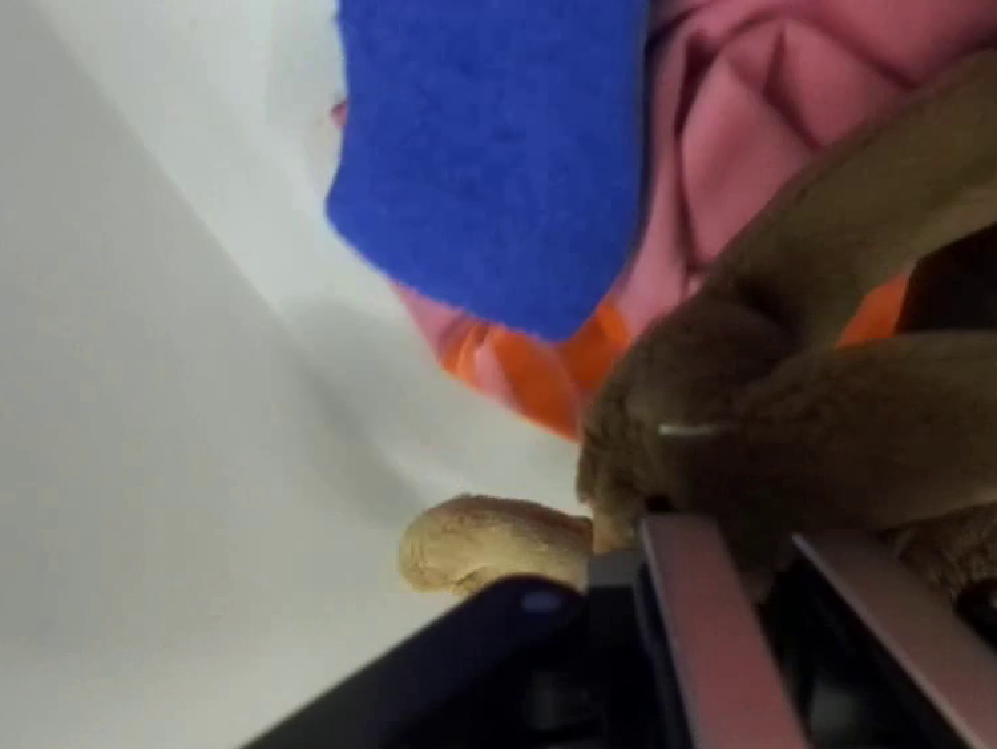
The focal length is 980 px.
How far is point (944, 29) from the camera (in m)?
0.169
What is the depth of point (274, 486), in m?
0.303
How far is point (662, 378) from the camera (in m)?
0.134
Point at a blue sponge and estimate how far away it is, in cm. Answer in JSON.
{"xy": [493, 0], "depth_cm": 18.2}
